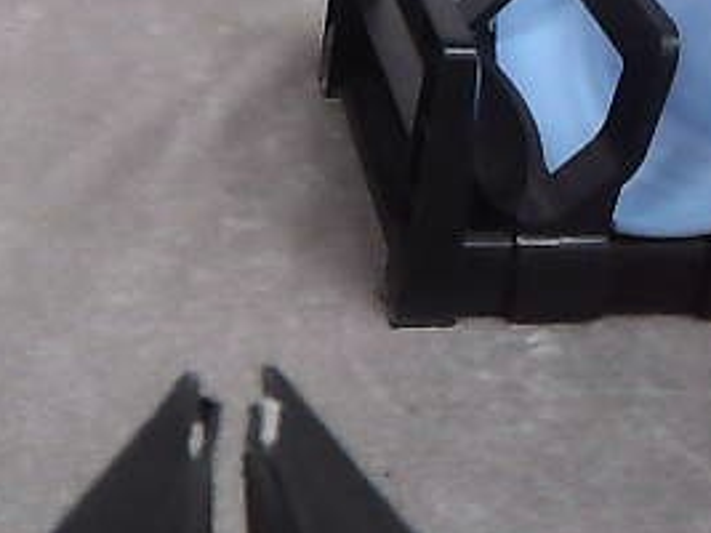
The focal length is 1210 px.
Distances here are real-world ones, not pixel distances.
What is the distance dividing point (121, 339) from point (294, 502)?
0.646 ft

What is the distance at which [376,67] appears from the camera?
0.332 m

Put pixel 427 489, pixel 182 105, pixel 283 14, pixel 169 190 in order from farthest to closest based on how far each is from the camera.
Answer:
1. pixel 283 14
2. pixel 182 105
3. pixel 169 190
4. pixel 427 489

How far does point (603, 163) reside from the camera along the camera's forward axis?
0.988ft

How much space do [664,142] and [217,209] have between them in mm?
120

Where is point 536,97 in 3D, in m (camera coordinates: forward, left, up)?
(0.360, -0.053, 0.050)

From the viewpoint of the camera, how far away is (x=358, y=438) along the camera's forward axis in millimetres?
277

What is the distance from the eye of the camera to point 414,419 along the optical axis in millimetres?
283

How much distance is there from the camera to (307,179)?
1.148 ft

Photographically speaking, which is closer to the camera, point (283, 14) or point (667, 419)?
point (667, 419)

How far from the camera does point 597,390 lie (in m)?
0.298

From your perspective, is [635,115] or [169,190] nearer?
[635,115]

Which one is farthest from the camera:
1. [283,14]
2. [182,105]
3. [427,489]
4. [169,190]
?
[283,14]

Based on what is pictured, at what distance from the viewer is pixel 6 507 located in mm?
249

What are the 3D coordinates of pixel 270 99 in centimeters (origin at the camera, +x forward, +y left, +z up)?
(38.0, 2.7, 5.3)

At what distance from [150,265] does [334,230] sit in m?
0.053

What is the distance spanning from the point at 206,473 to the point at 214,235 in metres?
0.220

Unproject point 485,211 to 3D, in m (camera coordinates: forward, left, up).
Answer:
(0.314, -0.033, 0.014)

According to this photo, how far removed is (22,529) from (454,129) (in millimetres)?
124

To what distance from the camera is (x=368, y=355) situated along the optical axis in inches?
11.70

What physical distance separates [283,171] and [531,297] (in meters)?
0.084

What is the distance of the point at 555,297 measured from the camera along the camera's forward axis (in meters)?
0.309

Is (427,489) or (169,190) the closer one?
(427,489)
